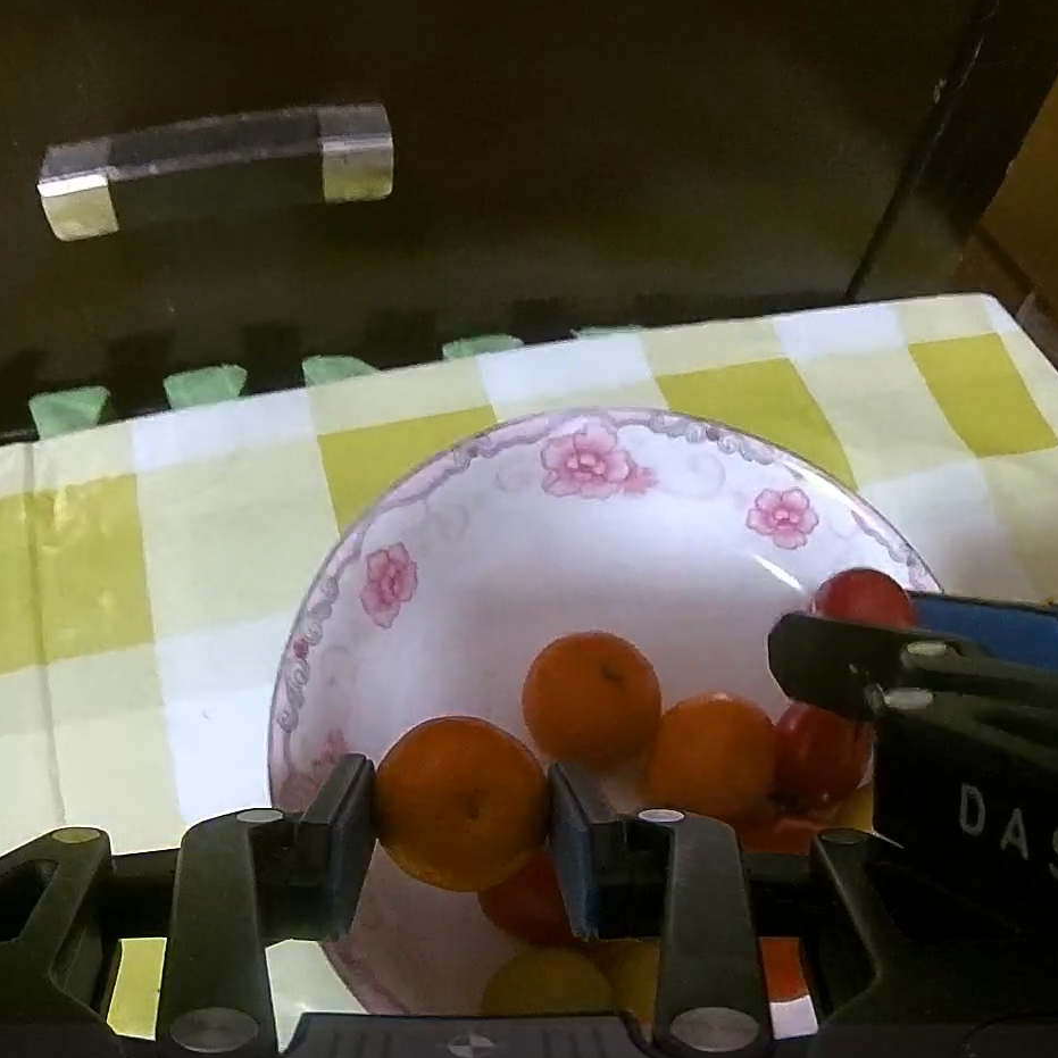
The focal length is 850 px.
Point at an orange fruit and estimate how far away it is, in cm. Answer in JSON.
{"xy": [588, 689], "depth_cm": 18.8}
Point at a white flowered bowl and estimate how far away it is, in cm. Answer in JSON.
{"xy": [664, 530], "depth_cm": 23.1}
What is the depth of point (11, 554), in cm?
22.1
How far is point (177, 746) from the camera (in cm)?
20.3
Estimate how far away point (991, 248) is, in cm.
70.4
